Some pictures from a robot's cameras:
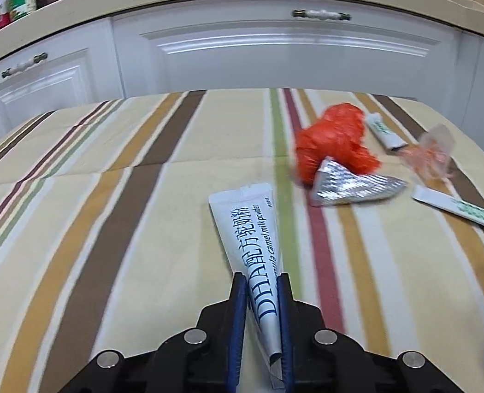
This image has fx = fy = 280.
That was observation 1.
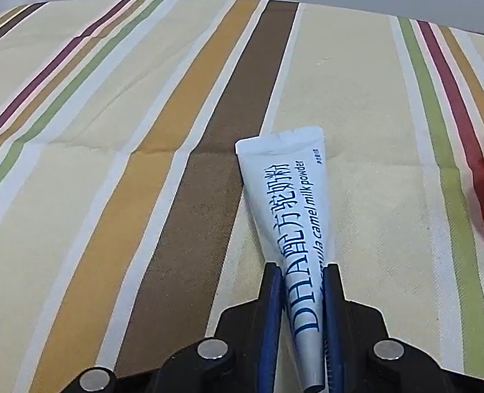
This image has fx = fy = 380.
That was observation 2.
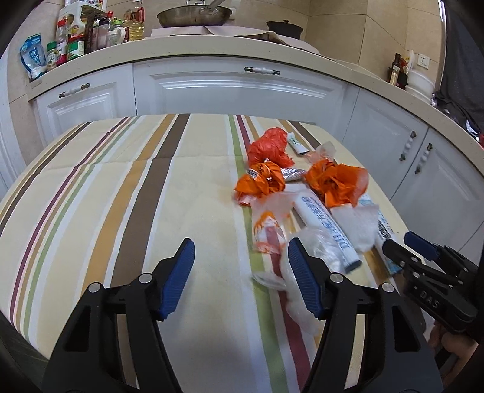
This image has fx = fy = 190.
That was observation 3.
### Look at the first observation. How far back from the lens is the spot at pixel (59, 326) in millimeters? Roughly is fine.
128 mm.

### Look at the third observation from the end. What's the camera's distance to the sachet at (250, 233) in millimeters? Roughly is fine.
143 mm.

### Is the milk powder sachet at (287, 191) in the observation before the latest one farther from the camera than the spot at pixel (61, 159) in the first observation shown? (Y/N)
N.

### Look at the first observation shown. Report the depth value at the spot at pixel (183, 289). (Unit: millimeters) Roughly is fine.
149 mm.

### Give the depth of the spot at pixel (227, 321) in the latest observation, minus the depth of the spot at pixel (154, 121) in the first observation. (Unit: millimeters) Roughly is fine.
-222 mm.

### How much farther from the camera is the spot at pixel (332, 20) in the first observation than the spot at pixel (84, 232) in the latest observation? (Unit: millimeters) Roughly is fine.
319 mm.

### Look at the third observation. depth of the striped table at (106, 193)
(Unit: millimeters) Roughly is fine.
196 mm.

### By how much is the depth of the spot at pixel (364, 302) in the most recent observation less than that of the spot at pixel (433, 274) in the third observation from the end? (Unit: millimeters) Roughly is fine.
79 mm.

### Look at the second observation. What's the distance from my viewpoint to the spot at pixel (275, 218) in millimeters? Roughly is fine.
143 mm.

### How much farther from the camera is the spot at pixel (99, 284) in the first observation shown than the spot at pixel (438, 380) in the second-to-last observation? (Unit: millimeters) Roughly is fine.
88 mm.

